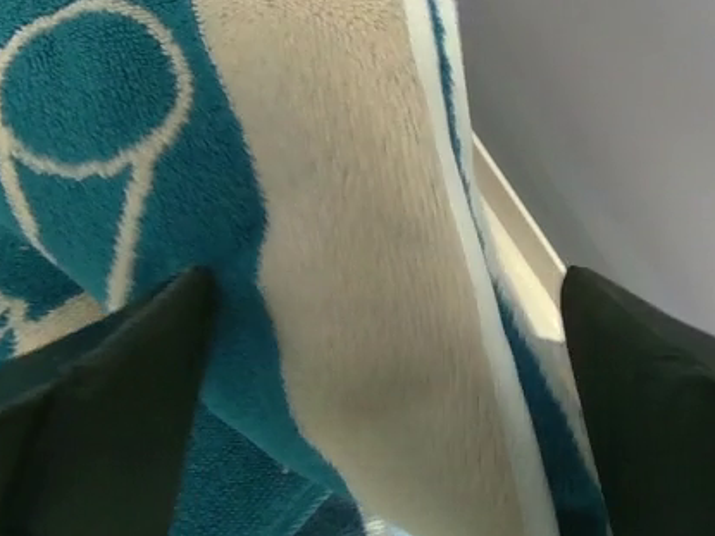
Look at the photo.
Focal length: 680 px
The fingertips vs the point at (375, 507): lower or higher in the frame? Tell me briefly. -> In the frame, the fingertips appear higher than the point at (375, 507).
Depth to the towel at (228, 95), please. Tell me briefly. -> Somewhere near 13.6 cm.
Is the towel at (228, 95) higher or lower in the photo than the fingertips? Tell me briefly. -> In the photo, the towel at (228, 95) appears higher than the fingertips.
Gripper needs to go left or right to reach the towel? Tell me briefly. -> left
